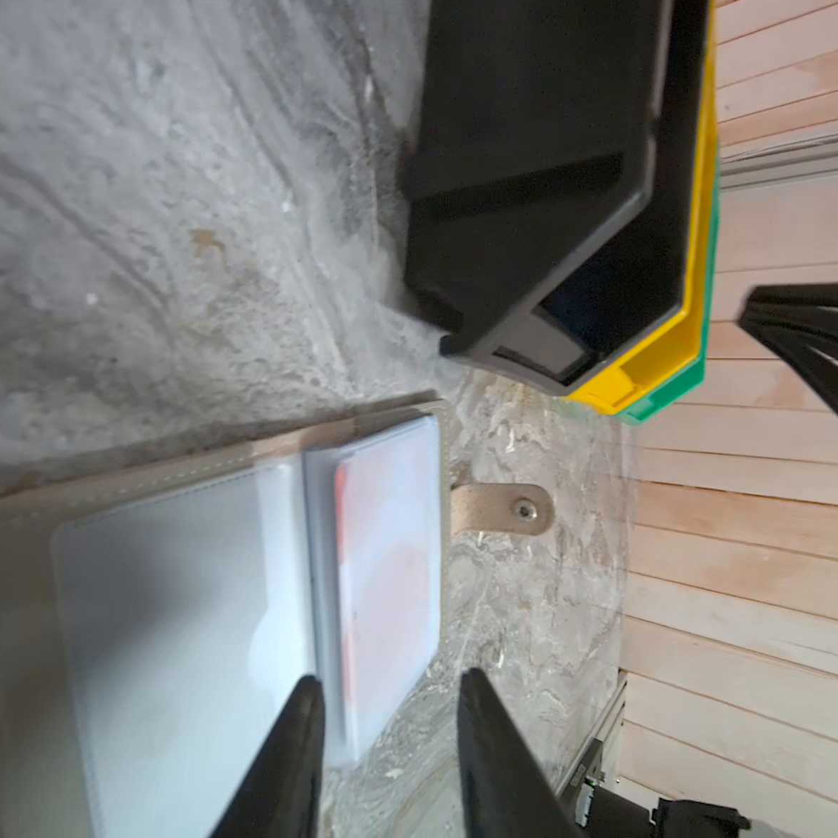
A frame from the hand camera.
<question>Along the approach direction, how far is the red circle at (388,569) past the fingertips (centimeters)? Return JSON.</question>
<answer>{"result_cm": 6.0}</answer>
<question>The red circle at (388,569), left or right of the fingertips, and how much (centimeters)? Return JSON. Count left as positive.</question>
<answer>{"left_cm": -0.1}</answer>
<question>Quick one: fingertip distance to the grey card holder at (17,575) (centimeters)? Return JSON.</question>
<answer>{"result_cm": 7.1}</answer>
